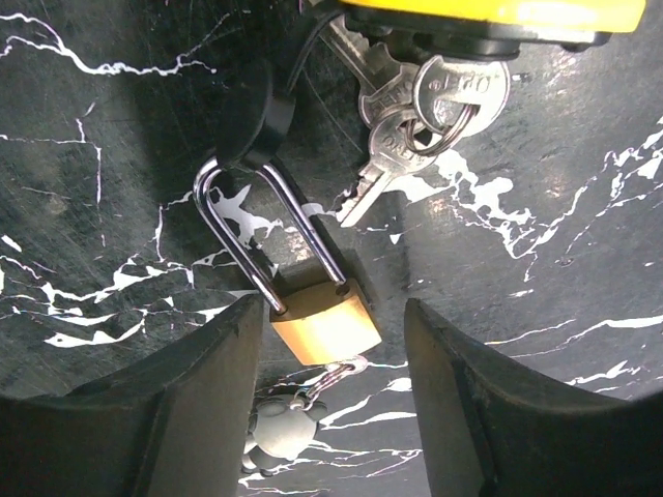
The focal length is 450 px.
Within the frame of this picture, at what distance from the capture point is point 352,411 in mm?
204

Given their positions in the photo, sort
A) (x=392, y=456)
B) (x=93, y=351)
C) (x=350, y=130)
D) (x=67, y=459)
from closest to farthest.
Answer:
(x=67, y=459) < (x=350, y=130) < (x=93, y=351) < (x=392, y=456)

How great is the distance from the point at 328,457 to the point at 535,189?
176 millimetres

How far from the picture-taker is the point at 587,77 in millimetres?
106

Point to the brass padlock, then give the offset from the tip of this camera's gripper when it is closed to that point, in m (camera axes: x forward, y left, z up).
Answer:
(326, 326), offset (-0.010, 0.001, -0.005)

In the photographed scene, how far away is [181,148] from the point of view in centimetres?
11.0

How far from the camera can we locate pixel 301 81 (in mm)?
102

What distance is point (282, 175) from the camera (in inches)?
4.61

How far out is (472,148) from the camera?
0.383 ft

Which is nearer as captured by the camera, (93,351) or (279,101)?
(279,101)

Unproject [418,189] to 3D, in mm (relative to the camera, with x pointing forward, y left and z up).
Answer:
(124, -24, 16)

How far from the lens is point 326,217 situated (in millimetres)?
128

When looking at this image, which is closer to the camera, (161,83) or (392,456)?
(161,83)

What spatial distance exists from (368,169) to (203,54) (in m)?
0.047

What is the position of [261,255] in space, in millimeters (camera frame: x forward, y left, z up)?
(136, 21, -2)

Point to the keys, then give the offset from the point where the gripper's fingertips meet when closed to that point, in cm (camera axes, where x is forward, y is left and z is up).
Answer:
[419,109], offset (-5.9, -1.8, 4.7)

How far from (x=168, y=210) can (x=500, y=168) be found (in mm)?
91

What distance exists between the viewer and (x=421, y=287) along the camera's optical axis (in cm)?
15.1

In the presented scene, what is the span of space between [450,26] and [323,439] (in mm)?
199
